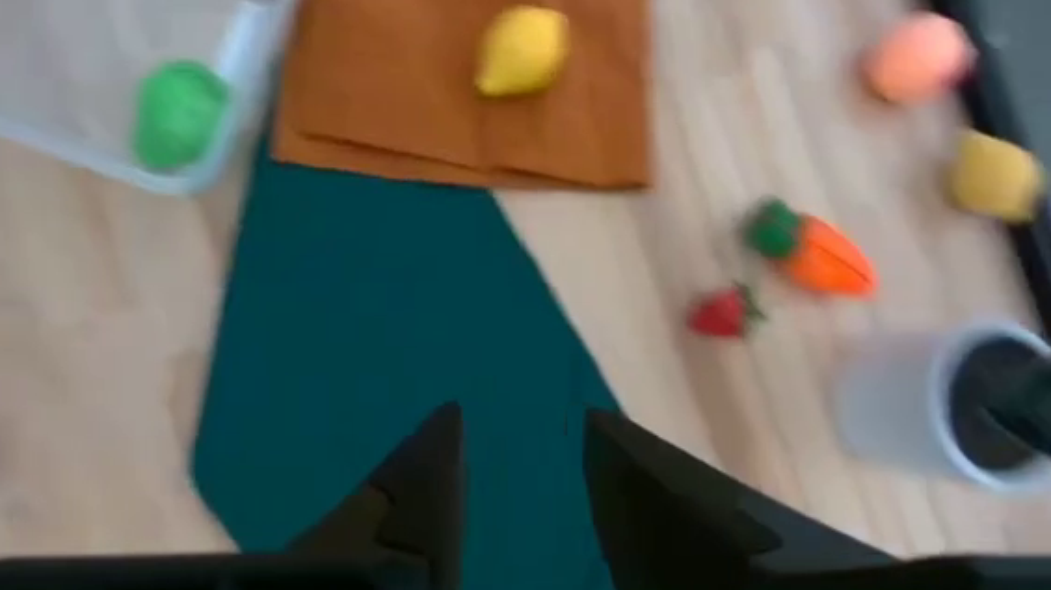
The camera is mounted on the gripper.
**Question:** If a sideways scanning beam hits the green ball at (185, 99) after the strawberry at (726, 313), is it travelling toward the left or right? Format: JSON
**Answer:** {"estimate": "left"}

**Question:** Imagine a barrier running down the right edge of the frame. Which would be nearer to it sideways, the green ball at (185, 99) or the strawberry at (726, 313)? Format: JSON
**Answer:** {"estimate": "the strawberry"}

